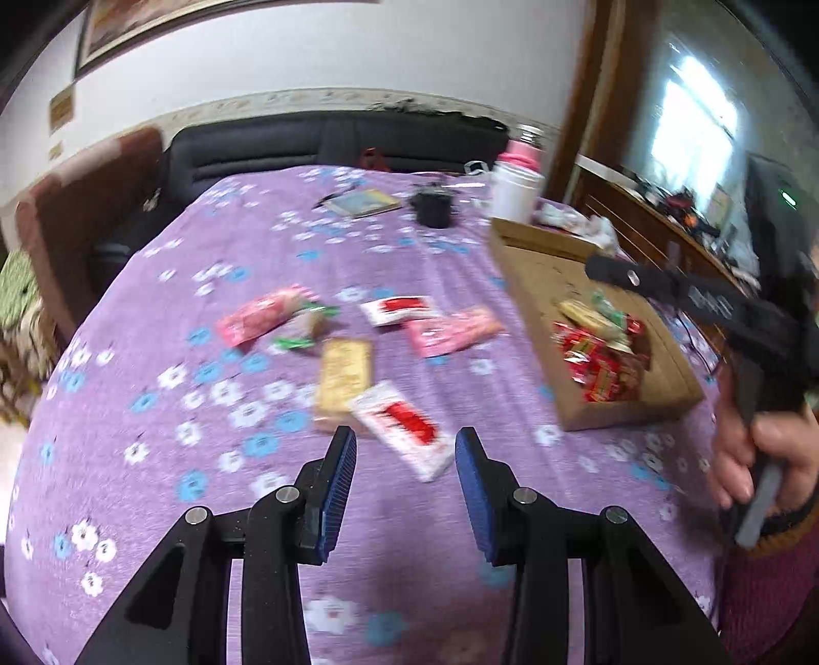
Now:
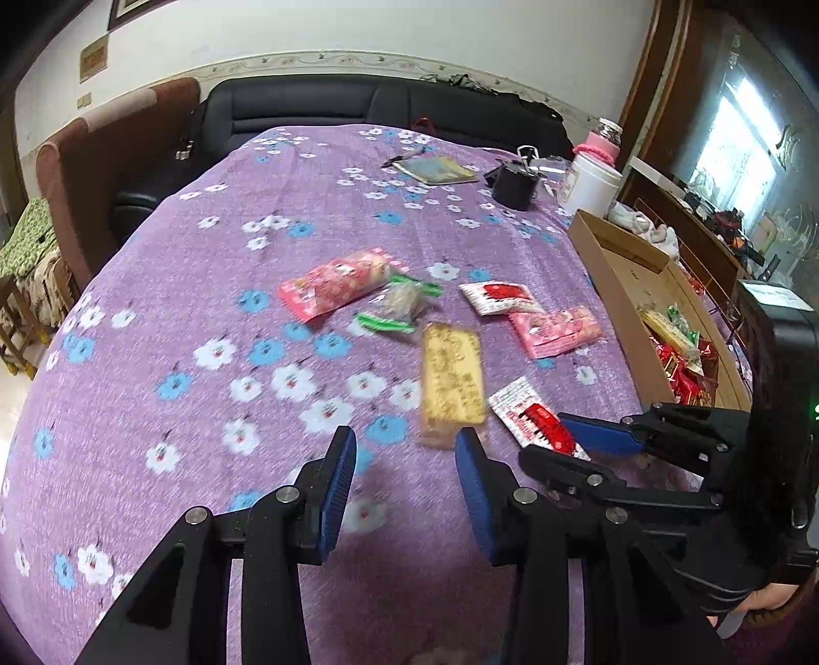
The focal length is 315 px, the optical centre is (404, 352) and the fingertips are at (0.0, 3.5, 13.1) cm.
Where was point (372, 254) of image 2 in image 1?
[287, 289]
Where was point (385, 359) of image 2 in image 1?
[294, 370]
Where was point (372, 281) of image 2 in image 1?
[286, 310]
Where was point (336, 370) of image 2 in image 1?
[257, 381]
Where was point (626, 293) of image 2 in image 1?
[526, 287]
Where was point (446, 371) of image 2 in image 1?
[337, 374]
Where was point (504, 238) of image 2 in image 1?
[414, 256]
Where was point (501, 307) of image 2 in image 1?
[394, 318]
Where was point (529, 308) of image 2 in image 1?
[424, 315]
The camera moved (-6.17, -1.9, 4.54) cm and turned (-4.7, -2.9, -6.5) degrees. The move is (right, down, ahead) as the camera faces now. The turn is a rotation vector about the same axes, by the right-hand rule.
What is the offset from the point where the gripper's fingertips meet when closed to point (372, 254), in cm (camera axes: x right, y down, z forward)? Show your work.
Same point in image 1: (287, 289)
Lens distortion: too large to triangulate
Estimated depth ≈ 23.2 cm
Right of the camera ≈ -2.5 cm
Down from the camera ≈ -7.5 cm
From the fingertips = (right, down, depth) − fingertips = (-2.5, -7.5, 23.2) − (0.0, 3.5, 13.1) = (-2.5, -11.0, 10.1) cm
Between the fingers? no
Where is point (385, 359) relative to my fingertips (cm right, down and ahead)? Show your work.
Same point in image 1: (294, 370)
Lens distortion: too large to triangulate
Estimated depth ≈ 19.1 cm
Right of the camera = (x − centre x) × depth ÷ focal length = (385 − 404) × 19.1 ÷ 315 = -1.2 cm
Down from the camera = (y − centre y) × depth ÷ focal length = (359 − 352) × 19.1 ÷ 315 = 0.4 cm
From the fingertips = (right, down, depth) − fingertips = (-1.2, 0.4, 19.1) − (0.0, 3.5, 13.1) = (-1.2, -3.1, 6.0) cm
Between the fingers? no
